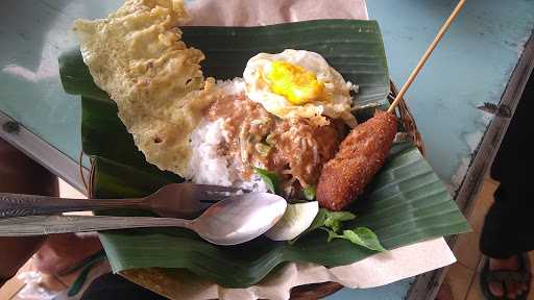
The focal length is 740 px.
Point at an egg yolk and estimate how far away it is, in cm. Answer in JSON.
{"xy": [294, 82], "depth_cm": 54.2}
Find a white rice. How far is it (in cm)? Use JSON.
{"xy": [211, 156], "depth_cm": 54.8}
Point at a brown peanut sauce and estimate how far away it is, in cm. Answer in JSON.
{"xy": [275, 141], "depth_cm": 53.7}
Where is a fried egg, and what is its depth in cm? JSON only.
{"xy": [298, 86], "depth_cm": 54.0}
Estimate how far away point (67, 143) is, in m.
0.590
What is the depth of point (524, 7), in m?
0.669
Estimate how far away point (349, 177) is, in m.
0.504
